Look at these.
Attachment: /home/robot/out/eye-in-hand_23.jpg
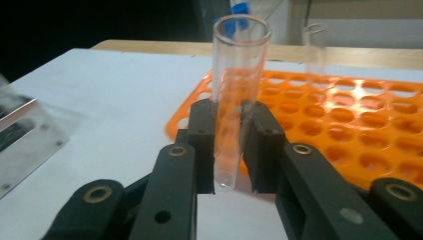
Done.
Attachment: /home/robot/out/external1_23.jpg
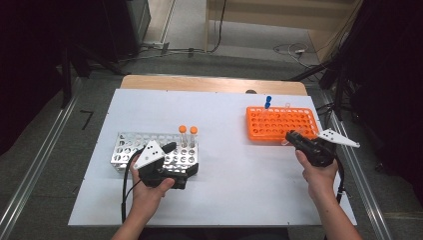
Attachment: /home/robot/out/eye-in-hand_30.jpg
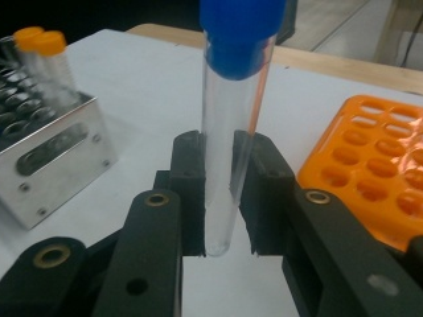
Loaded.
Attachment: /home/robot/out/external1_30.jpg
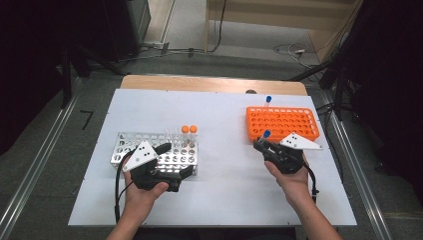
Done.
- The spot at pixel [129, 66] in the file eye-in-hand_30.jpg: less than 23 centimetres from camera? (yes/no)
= No.
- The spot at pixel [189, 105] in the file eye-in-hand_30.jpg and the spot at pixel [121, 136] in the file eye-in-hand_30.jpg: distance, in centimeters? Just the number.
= 9.0
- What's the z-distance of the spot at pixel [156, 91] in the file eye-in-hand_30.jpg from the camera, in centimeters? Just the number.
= 38.1
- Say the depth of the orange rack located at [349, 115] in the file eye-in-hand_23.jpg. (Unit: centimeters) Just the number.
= 18.7
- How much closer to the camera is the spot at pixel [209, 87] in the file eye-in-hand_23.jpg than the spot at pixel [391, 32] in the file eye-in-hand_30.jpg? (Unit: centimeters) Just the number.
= 105.3
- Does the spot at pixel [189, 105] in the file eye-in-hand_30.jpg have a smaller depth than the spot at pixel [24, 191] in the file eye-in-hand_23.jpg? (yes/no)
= No.
